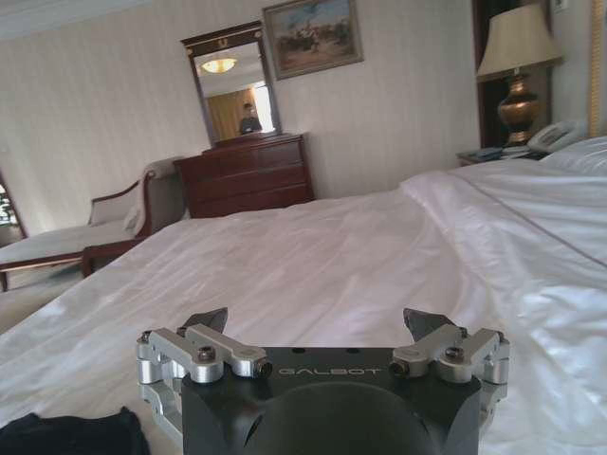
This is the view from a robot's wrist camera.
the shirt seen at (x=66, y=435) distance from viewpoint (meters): 0.492
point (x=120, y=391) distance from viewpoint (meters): 0.600
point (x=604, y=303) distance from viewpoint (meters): 0.512
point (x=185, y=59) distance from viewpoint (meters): 3.440
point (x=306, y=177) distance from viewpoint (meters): 3.181
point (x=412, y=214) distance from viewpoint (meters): 1.191
